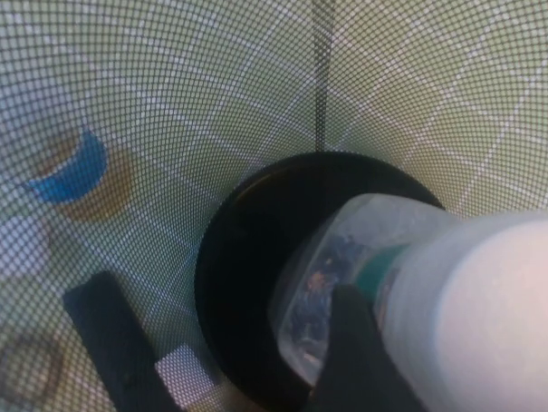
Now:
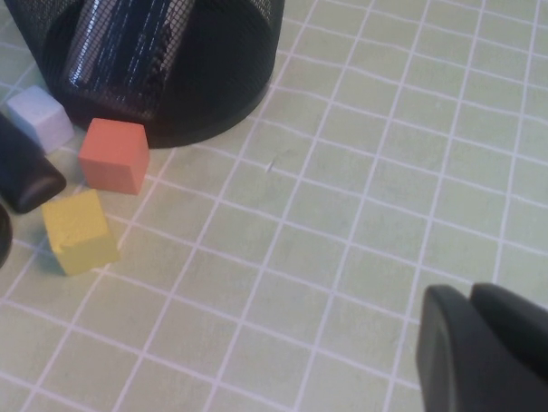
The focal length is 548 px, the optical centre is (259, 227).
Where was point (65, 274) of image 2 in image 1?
out of view
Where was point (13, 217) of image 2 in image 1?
out of view
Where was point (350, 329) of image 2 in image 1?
out of view
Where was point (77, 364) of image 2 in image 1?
out of view
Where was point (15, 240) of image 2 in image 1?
out of view
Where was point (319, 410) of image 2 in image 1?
out of view
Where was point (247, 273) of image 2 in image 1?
out of view
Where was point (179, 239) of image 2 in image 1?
out of view
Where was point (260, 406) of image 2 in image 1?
out of view
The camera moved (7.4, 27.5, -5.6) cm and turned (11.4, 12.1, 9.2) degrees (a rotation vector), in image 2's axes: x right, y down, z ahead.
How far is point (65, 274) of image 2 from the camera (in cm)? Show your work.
Match in image 1: out of view, so can't triangulate
Depth ≈ 35.2 cm
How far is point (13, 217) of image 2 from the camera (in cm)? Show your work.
Match in image 1: out of view, so can't triangulate
Depth ≈ 37.3 cm
